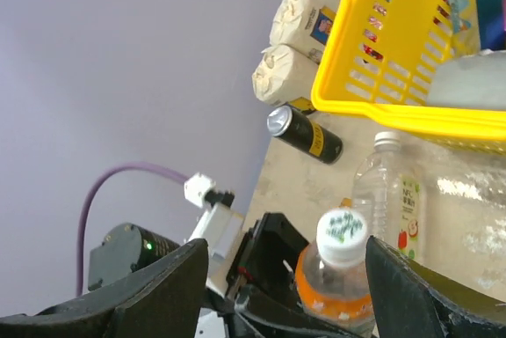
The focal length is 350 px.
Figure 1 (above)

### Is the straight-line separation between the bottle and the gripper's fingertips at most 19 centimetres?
Yes.

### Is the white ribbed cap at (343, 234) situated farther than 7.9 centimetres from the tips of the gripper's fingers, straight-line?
No.

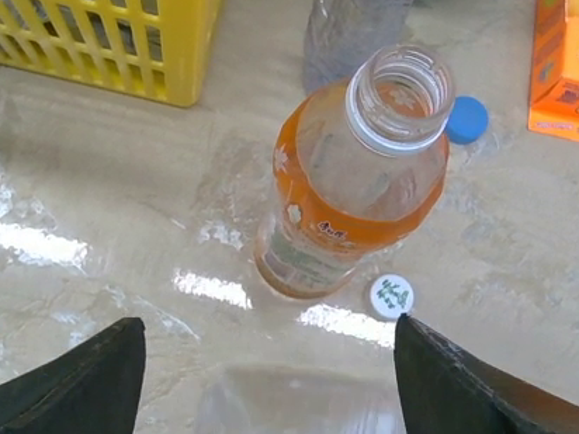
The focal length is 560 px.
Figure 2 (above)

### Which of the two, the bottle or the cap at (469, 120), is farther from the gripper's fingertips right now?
cap

